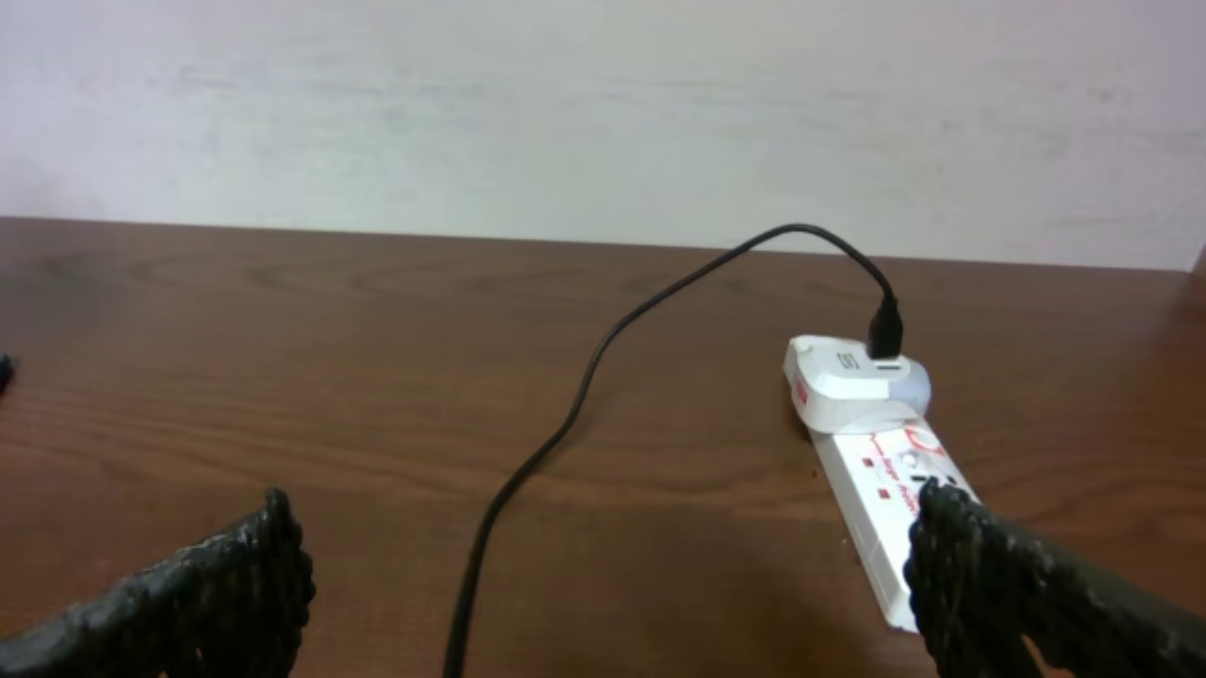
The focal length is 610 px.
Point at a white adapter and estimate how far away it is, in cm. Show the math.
Position in the image: (860, 396)
Edge pixels: (836, 493), (943, 447)
Apparent span = sqrt((943 - 836)^2 + (493 - 447)^2) = 116 px
True span: about 6.5 cm
Distance from the camera = focal length * true span / apparent span = 610 * 6.5 / 116 = 34.2 cm
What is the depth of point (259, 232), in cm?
62.5
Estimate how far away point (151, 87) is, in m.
0.559
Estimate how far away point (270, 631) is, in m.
0.086
